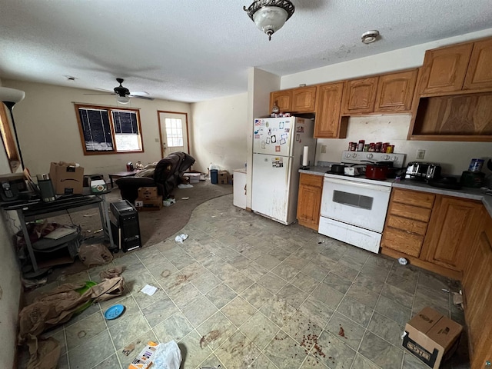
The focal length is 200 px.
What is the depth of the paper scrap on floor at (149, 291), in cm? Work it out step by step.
Opposite edges: (142, 287), (155, 292)
Actual size ≈ 12.8 cm
Size in the image = sqrt((155 - 142)^2 + (292 - 287)^2) = 14 px
Distance = focal length * actual size / size in the image = 200 * 12.8 / 14 = 182.9 cm
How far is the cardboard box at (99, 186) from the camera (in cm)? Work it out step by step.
Opposite edges: (89, 186), (107, 186)
Actual size ≈ 19.4 cm
Size in the image = 107 - 89 = 18 px
Distance = focal length * actual size / size in the image = 200 * 19.4 / 18 = 215.6 cm
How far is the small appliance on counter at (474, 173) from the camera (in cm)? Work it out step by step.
Opposite edges: (461, 176), (491, 176)
Actual size ≈ 31.8 cm
Size in the image = 491 - 461 = 30 px
Distance = focal length * actual size / size in the image = 200 * 31.8 / 30 = 212.0 cm
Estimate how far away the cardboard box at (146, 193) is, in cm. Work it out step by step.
Opposite edges: (137, 193), (157, 193)
Actual size ≈ 37.7 cm
Size in the image = 157 - 137 = 20 px
Distance = focal length * actual size / size in the image = 200 * 37.7 / 20 = 377.0 cm
